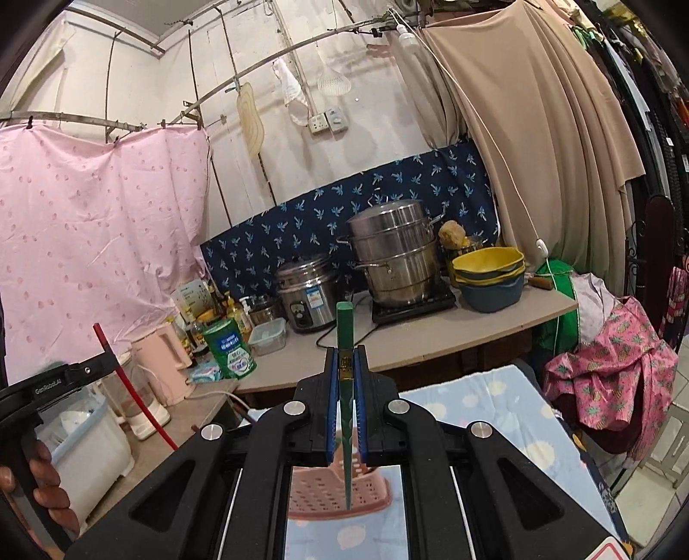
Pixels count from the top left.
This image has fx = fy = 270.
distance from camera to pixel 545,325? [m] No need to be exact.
0.72 m
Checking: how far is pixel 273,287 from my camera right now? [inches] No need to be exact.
53 in
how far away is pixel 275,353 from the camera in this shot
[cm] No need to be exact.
93 cm
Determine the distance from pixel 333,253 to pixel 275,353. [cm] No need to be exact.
52 cm
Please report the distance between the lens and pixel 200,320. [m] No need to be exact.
1.11 m
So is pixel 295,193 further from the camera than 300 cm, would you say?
no
